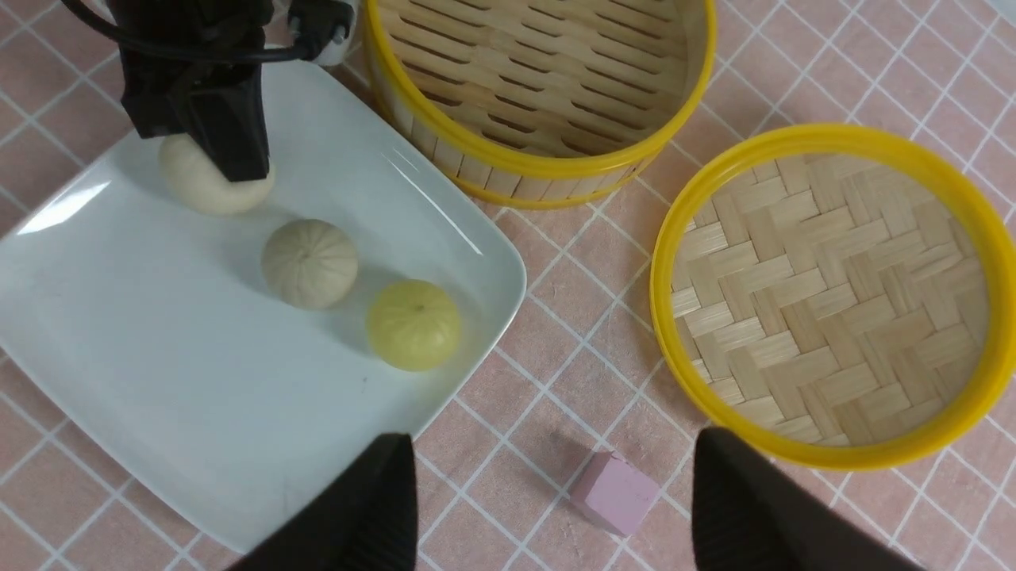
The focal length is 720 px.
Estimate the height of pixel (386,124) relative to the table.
2.2 cm
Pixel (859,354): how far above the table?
3.1 cm
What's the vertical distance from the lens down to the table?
44.6 cm
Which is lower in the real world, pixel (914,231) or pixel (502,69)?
pixel (502,69)
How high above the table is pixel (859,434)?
3.7 cm
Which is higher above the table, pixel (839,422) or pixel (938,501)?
pixel (839,422)
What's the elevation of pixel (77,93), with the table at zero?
0.0 cm
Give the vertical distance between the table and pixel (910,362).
4.5 cm
